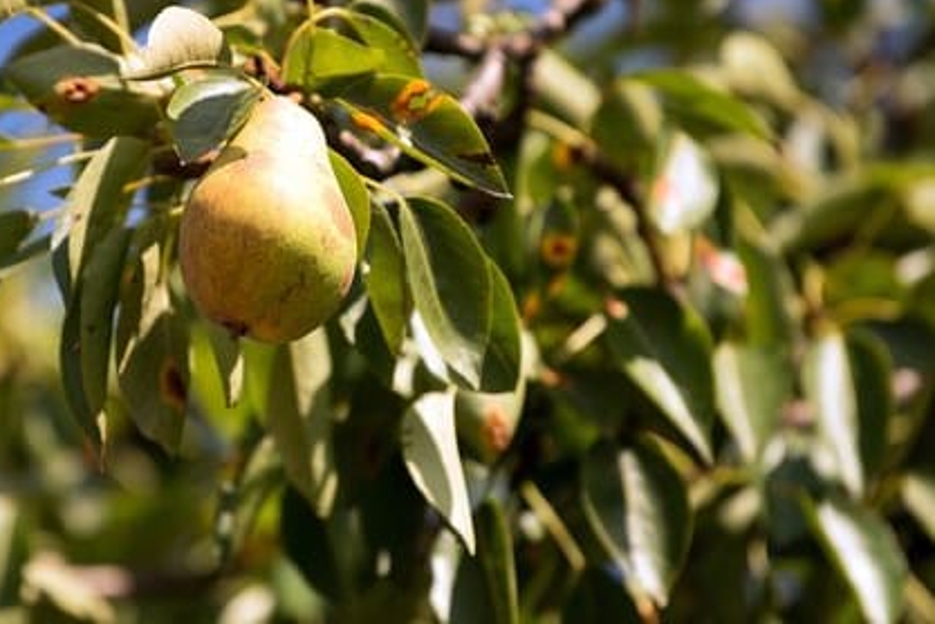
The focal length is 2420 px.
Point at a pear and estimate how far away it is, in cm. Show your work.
Position in the image: (270, 230)
Opposite edges: (258, 340), (281, 97)
Size in the image = √((281 - 258)² + (340 - 97)²) = 244 px
Physical size ≈ 8.1 cm
Distance = focal length × physical size / size in the image = 2420 × 8.1 / 244 = 80.3 cm
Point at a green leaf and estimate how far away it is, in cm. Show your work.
Position in the image: (447, 290)
Opposite edges: (427, 198), (467, 387)
Size in the image = √((467 - 427)² + (387 - 198)²) = 193 px
Physical size ≈ 7.0 cm
Distance = focal length × physical size / size in the image = 2420 × 7.0 / 193 = 87.8 cm
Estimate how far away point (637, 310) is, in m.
1.074
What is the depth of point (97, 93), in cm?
90.5
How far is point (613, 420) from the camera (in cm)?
104.9
